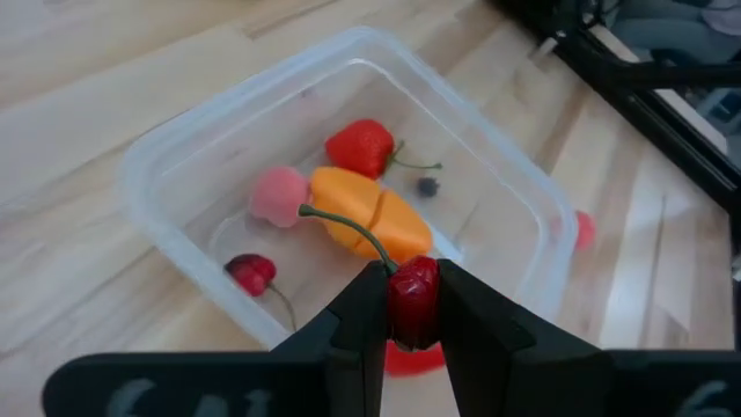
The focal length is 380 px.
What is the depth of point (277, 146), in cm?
23.4
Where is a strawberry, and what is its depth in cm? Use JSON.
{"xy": [359, 148], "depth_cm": 22.3}
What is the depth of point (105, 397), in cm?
3.7
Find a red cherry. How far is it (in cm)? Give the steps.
Position in the image: (415, 278)
Edge pixels: (412, 258), (412, 349)
Apparent size = 349 - 258 = 91 px
True size: about 2.3 cm
Distance = focal length * true size / apparent size = 380 * 2.3 / 91 = 9.6 cm
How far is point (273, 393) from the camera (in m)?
0.036
